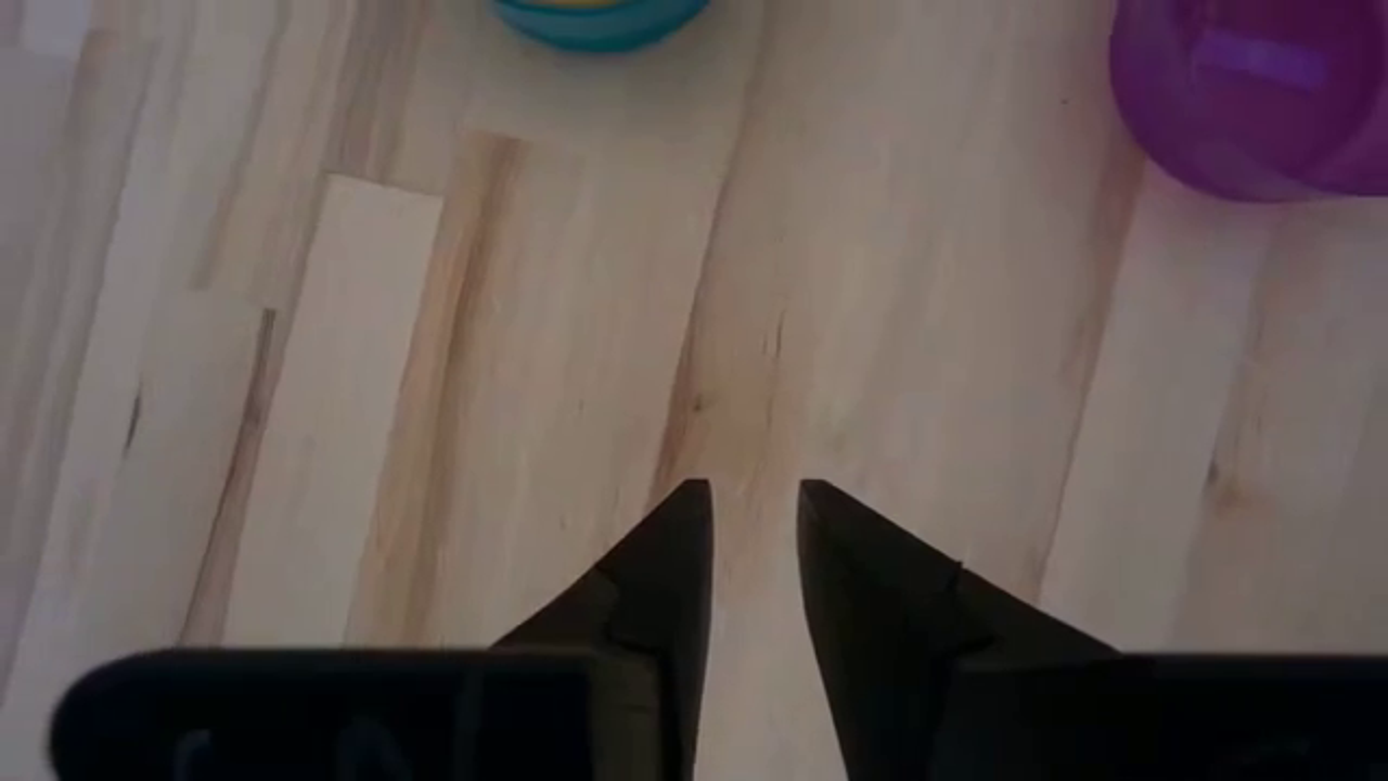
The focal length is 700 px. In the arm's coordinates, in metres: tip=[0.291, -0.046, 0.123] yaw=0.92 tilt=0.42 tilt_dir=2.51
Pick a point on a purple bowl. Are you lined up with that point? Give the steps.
Purple bowl: at (1250, 85)
Going straight down, the gripper lands at: (734, 479)
Gap right in the picture ≈ 0.175 m
Gap up in the picture ≈ 0.132 m
Picture right, in the arm's axes = (cos(yaw), sin(yaw)) = (cos(0.92), sin(0.92)) = (0.606, 0.796)
Picture up, in the arm's axes = (-sin(yaw), cos(yaw)) = (-0.796, 0.606)
Move = gap right × picture right + gap up × picture up = 0.175 × (0.606, 0.796) + 0.132 × (-0.796, 0.606) = (0.001, 0.219) m
Goal = tip + move = (0.291, -0.046) + (0.001, 0.219) = (0.292, 0.173) m
Length of the move = √(0.001² + 0.219²) = 0.219 m
Lined up (within 0.02 m)? 0.219 ≥ 0.02, so no
